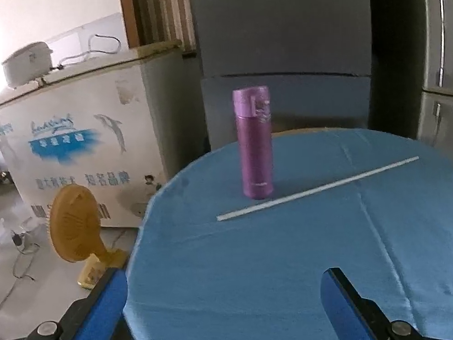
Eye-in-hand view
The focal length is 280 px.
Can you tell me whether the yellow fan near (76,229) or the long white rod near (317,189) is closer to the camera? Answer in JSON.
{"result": "long white rod"}
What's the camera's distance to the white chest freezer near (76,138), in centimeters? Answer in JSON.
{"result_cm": 111.5}
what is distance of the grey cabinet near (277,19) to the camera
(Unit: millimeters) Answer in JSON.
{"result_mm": 709}
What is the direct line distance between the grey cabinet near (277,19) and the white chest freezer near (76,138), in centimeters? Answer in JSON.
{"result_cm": 94.7}
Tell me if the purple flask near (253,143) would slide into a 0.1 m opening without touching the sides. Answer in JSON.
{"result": true}
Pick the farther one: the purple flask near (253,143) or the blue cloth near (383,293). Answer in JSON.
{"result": "purple flask"}
